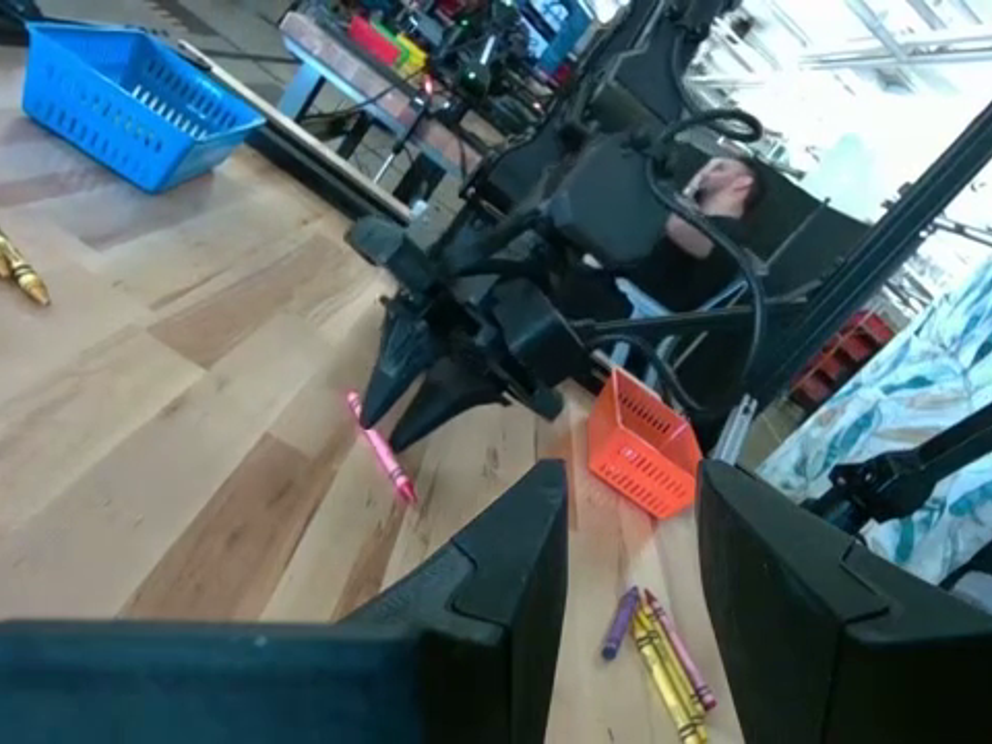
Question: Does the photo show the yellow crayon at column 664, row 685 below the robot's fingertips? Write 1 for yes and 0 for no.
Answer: 1

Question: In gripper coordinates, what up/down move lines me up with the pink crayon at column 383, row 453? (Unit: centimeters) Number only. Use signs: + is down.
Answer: +13.3

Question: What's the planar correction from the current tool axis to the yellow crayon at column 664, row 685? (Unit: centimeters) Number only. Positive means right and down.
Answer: [+4.3, +27.6]

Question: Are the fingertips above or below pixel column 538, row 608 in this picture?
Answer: above

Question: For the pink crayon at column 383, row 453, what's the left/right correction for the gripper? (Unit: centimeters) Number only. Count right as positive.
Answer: -13.5

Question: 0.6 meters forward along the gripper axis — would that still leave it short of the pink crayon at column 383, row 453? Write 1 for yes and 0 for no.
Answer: 0

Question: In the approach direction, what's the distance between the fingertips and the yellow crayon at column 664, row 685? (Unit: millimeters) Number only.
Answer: 238

